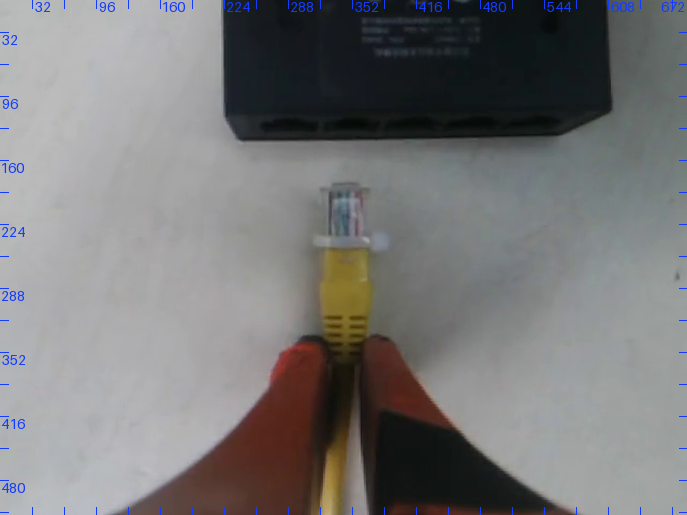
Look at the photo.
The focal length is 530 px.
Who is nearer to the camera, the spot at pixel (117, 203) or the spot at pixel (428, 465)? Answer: Should be the spot at pixel (428, 465).
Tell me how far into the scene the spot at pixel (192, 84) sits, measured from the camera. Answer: It's 12.4 centimeters away.
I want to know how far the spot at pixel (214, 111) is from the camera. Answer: Roughly 12.4 centimeters from the viewpoint.
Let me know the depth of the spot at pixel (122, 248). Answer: I'd say 12.2 centimeters.
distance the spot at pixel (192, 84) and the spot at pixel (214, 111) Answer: About 0.8 centimeters apart.
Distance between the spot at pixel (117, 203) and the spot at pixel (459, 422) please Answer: They're about 9.4 centimeters apart.
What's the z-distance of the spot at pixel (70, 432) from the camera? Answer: Somewhere near 11.9 centimeters.
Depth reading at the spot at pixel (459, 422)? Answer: I'd estimate 12.4 centimeters.
